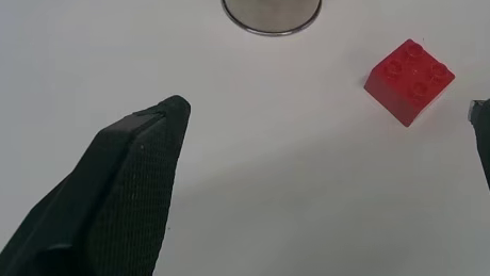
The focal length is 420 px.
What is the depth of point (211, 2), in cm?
24.9
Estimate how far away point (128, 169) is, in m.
0.068
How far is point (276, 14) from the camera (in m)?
0.232
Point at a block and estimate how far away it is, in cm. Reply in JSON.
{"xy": [411, 82], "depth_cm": 20.7}
